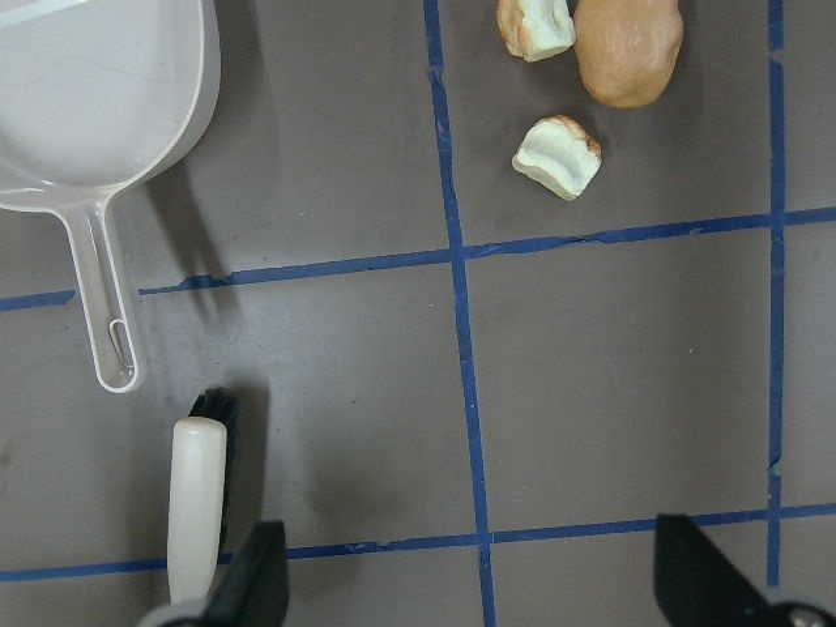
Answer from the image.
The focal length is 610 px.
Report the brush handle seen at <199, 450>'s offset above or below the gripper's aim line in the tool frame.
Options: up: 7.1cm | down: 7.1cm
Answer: down: 7.1cm
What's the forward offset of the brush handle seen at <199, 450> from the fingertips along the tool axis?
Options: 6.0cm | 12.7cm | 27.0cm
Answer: 27.0cm
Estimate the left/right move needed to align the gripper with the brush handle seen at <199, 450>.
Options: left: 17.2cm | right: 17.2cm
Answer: left: 17.2cm
